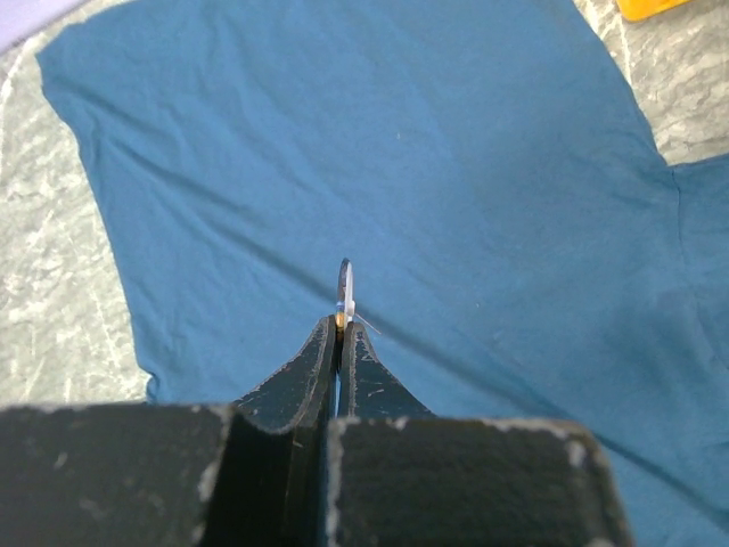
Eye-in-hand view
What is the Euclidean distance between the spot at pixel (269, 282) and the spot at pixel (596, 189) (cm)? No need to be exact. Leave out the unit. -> 28
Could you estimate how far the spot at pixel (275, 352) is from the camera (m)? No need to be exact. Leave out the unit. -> 0.39
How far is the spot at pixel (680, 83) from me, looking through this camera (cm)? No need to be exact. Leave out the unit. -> 33
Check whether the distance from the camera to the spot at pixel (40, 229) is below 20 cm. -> Nope
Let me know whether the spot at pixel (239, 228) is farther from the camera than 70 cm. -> Nope
